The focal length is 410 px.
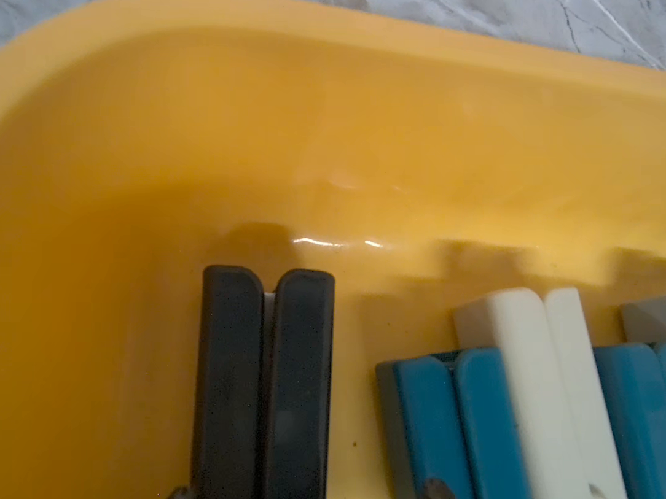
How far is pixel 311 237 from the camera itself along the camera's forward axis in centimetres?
13.0

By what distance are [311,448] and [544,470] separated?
6.6 centimetres

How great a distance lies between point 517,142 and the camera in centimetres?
10.4

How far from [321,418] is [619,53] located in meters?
0.224

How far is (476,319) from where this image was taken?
0.421ft

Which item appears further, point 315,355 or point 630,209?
point 630,209

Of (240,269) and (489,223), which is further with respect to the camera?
(489,223)

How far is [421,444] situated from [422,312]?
4.4 cm

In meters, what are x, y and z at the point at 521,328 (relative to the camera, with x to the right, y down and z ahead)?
(0.053, 0.021, 0.122)

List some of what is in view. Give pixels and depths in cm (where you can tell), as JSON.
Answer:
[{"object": "folded black pruning pliers", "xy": [263, 401], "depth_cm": 9.1}, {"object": "storage box", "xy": [99, 114]}]

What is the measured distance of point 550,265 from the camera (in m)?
0.159

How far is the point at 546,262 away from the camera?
0.521 feet

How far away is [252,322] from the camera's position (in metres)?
0.095

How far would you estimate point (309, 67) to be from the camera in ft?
0.256

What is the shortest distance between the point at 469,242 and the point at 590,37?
0.448ft

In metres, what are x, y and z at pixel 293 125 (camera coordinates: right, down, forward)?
(-0.009, -0.025, 0.090)

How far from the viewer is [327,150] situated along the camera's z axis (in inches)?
3.87
